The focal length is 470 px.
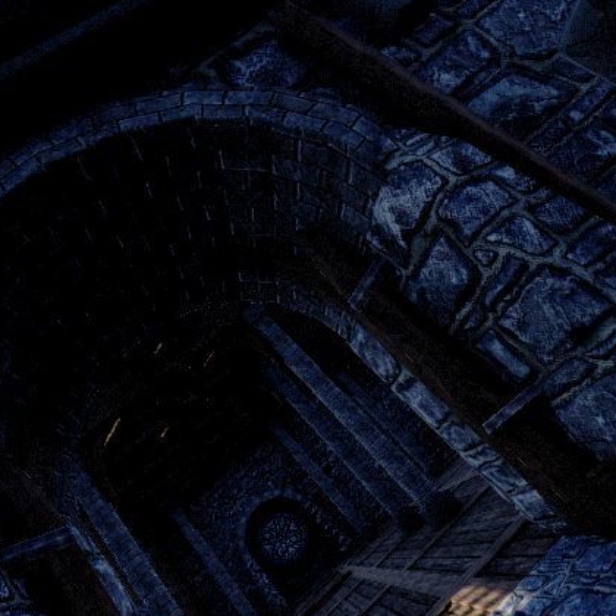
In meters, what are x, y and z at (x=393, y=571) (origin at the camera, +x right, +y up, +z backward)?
(1.41, -4.43, -7.67)

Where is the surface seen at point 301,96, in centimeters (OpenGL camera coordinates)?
(-6, 123, -289)

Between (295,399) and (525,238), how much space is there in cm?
958

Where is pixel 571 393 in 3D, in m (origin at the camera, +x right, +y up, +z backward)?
(1.35, -0.46, -2.55)

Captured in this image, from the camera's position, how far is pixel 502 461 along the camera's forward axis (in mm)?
3541

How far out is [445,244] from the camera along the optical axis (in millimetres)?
2608

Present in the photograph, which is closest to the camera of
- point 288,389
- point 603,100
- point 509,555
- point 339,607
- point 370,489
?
point 603,100

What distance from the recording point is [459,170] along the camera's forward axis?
96.9 inches

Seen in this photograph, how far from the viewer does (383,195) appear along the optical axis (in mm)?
2761

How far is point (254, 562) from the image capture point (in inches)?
674

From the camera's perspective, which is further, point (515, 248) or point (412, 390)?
point (412, 390)

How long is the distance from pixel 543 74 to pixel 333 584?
13.8 metres

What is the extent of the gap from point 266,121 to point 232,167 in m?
0.43

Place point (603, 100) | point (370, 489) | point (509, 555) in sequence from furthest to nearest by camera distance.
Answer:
1. point (370, 489)
2. point (509, 555)
3. point (603, 100)

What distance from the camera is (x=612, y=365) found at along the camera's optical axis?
2242 mm

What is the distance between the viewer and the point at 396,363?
3912 millimetres

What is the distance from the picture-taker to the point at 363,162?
2.71 metres

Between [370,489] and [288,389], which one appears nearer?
[370,489]

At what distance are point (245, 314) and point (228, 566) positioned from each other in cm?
1253

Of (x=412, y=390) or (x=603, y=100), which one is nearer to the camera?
(x=603, y=100)

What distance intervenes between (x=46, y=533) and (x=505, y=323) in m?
2.81

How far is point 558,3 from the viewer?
3468 mm

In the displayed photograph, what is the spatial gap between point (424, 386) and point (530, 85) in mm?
2099
